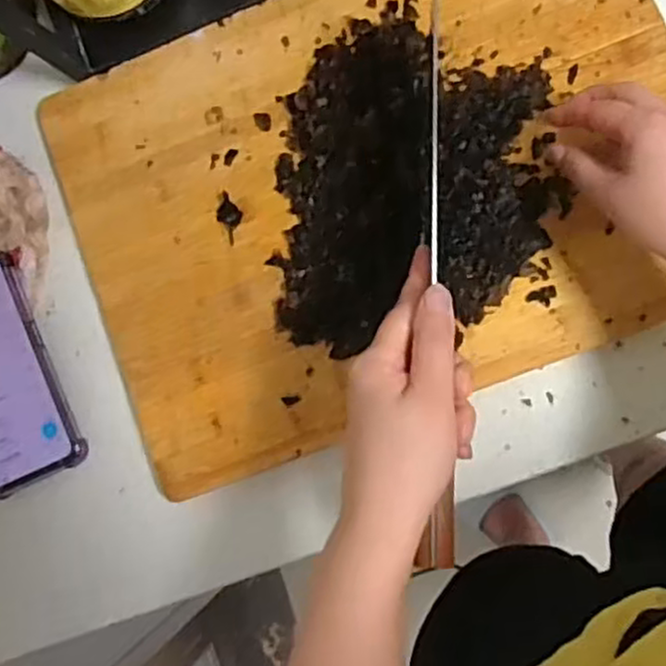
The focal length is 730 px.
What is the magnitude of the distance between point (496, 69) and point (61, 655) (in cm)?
64.4

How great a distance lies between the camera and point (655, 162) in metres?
0.363

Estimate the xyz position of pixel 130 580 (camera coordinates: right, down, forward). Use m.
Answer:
(-0.141, 0.170, 0.551)

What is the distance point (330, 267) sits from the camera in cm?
49.3

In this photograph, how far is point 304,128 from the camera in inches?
19.30

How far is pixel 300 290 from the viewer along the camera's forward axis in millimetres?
502

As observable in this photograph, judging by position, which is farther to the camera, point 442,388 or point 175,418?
point 175,418

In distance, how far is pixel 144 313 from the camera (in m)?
0.532

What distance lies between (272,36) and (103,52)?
0.137m

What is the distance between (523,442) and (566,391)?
0.146 feet

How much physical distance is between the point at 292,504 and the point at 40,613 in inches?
7.71

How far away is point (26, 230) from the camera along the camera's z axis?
55.3 cm

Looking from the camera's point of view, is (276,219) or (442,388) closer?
(442,388)

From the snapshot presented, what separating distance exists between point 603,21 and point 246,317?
12.38 inches

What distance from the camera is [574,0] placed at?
0.460 m

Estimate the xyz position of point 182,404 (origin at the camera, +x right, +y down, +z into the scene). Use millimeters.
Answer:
(-103, 46, 527)

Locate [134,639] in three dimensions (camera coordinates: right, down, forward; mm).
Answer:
(-207, 319, 837)

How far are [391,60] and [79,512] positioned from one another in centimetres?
39.4

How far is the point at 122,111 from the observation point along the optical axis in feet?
1.746

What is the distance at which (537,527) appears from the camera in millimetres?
1195
